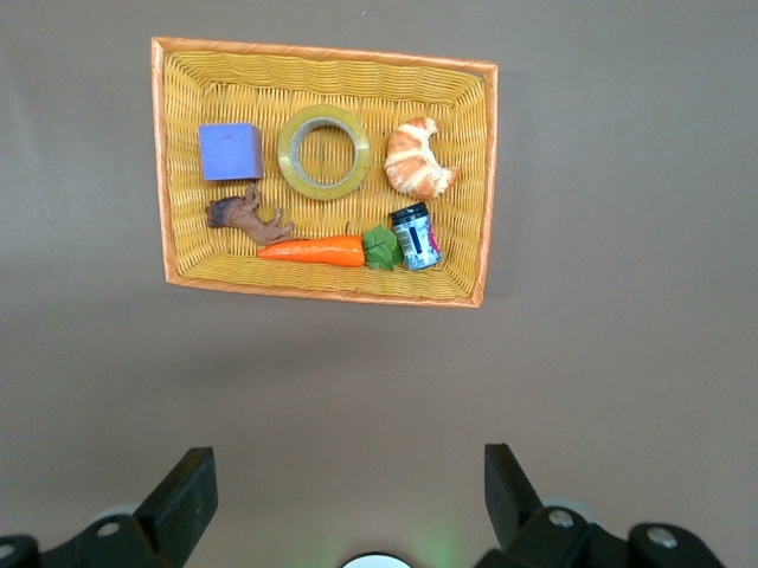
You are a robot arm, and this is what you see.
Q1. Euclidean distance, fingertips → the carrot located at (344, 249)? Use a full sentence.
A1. The carrot located at (344, 249) is located 43.5 centimeters from the end effector's fingertips.

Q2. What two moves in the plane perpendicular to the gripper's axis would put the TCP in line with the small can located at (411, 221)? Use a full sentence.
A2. To center the small can located at (411, 221) on the tool axis, the gripper moves 5.1 centimeters to the right and 9.1 centimeters up.

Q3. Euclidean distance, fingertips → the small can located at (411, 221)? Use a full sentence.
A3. The small can located at (411, 221) is located 42.6 centimeters from the end effector's fingertips.

